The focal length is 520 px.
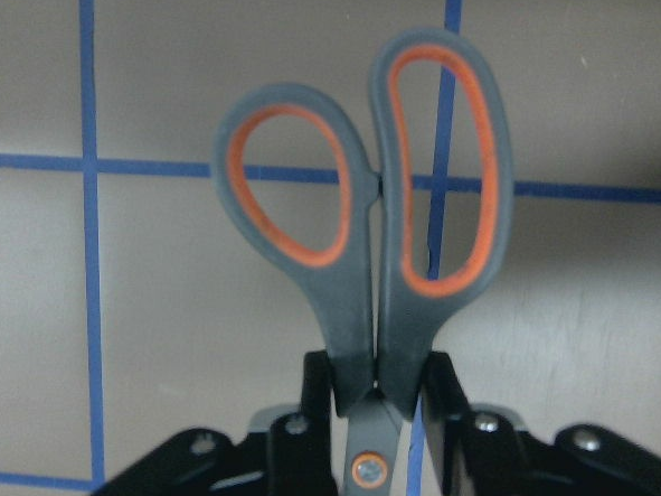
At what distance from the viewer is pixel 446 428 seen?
116 mm

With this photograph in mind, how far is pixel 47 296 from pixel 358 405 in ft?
1.03

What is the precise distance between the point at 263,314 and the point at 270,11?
0.21 m

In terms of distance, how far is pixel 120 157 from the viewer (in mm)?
363

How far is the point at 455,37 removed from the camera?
17.0cm

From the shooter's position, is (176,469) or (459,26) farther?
(459,26)

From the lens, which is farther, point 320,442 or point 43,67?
point 43,67

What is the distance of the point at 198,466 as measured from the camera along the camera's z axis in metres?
0.10

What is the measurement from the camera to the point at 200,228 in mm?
364

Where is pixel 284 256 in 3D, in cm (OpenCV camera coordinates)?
(-1.2, 0.2, 13.5)

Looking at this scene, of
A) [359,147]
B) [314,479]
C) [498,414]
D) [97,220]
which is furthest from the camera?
[97,220]

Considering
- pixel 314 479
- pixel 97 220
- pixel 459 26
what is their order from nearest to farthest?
1. pixel 314 479
2. pixel 459 26
3. pixel 97 220

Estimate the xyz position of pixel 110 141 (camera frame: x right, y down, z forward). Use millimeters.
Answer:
(-153, -74, 362)

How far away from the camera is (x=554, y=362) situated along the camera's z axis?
357 mm

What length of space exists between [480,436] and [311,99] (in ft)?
0.33

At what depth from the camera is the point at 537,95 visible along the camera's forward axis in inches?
13.51

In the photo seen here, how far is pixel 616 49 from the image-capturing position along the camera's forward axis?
33.8 centimetres

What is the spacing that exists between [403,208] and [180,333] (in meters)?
0.28

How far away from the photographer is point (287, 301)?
1.196 ft

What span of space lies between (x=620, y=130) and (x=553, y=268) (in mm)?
101

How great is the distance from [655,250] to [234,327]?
295 millimetres

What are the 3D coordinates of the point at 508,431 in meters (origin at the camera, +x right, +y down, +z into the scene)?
(0.036, 0.037, 0.104)
